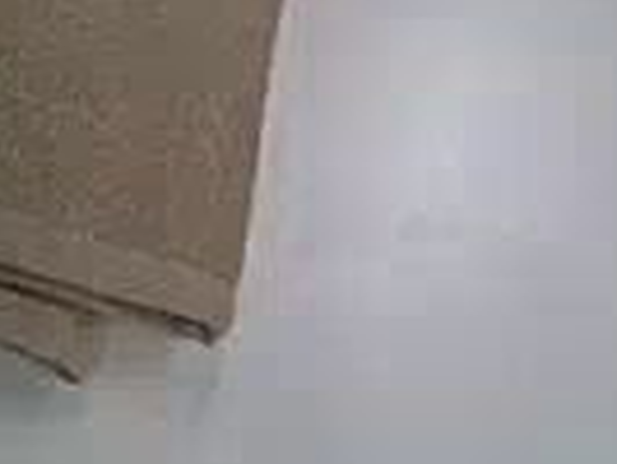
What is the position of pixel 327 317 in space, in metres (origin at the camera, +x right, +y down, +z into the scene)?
(0.006, 0.030, 0.367)

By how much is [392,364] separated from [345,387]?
0.024 m

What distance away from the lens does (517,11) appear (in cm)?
47.1

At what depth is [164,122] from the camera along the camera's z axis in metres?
0.318

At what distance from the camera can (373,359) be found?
0.375 metres

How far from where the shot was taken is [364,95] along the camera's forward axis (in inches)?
15.87

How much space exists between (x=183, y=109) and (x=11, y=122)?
0.057 metres

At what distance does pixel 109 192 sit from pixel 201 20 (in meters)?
0.073

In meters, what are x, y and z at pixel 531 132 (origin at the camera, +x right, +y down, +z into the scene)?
(0.100, -0.046, 0.456)

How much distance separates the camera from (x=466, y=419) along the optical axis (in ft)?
1.291

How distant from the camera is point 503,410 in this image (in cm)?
40.5

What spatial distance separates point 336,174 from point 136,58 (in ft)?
0.328

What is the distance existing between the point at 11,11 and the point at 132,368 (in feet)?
0.383

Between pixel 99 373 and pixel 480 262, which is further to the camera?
pixel 480 262

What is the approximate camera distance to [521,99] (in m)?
0.457

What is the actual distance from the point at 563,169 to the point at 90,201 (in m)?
0.245

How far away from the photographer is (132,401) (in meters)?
0.318

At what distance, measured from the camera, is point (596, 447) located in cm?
43.0

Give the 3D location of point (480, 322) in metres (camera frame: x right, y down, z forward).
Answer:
(0.068, 0.035, 0.410)
